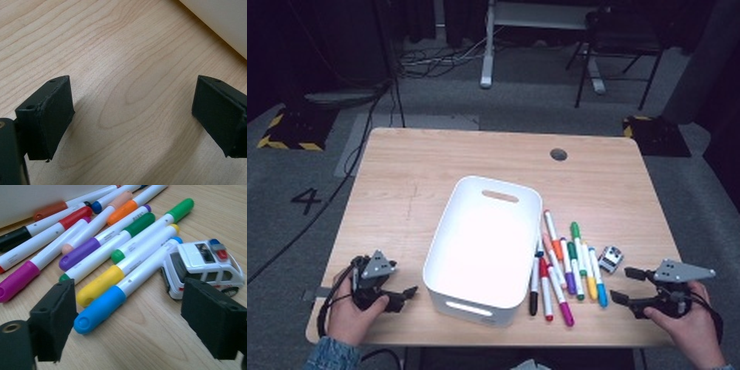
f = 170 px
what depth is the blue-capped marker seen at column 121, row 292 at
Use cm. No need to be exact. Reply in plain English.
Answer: Estimated at 14 centimetres.
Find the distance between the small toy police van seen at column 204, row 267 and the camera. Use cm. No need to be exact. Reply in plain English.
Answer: 12 centimetres, roughly.
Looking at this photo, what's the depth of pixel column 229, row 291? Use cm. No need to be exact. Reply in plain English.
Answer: It's about 14 centimetres away.
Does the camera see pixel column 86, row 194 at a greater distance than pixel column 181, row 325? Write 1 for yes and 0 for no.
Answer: 1
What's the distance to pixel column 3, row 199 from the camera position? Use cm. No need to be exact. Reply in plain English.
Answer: I'd say 18 centimetres.
